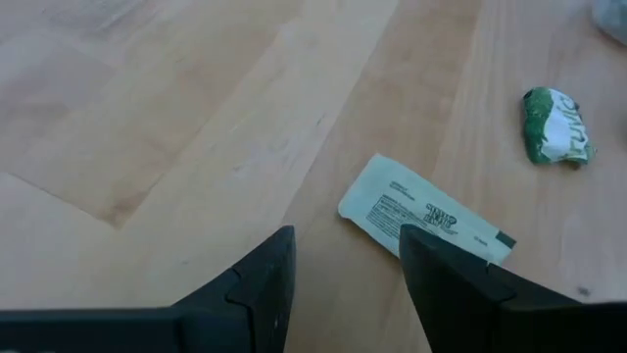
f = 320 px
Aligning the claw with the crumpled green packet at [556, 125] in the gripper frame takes 103 mm to the right and 29 mm up.
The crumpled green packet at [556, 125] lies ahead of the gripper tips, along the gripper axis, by 51 mm.
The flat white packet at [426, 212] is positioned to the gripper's right.
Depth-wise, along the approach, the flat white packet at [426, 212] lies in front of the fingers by 12 mm.
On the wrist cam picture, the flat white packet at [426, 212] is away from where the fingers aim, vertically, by 3 mm up.
